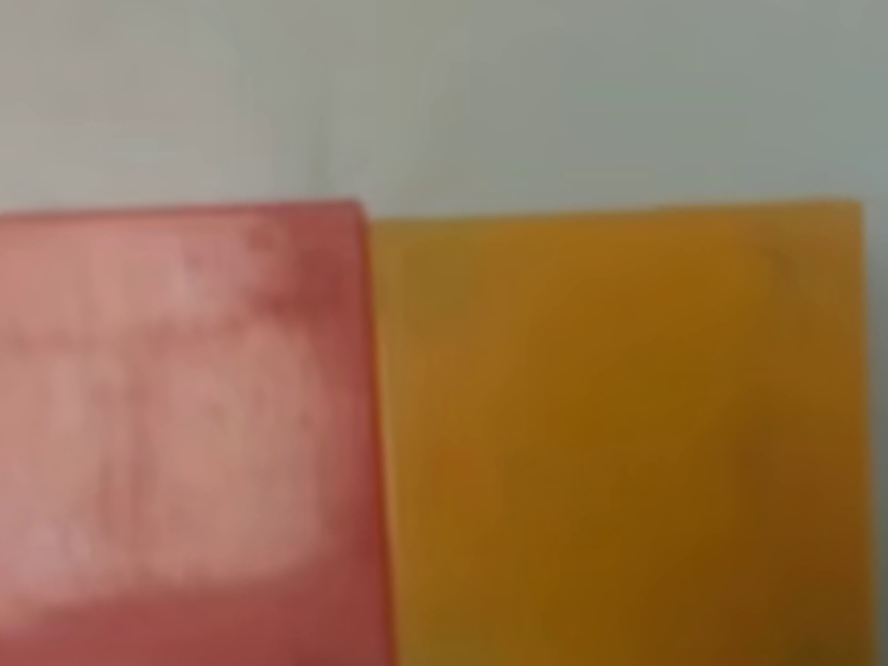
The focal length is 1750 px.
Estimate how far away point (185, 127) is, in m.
0.177
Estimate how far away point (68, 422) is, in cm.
14.3
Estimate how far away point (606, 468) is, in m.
0.143
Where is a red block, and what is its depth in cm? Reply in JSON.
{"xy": [118, 407], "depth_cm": 14.3}
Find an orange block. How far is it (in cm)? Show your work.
Position in the image: (626, 395)
Opposite edges: (390, 469), (869, 449)
Size in the image = √((869 - 390)² + (469 - 449)²) = 479 px
Actual size ≈ 3.9 cm
Distance = focal length × actual size / size in the image = 1750 × 3.9 / 479 = 14.2 cm
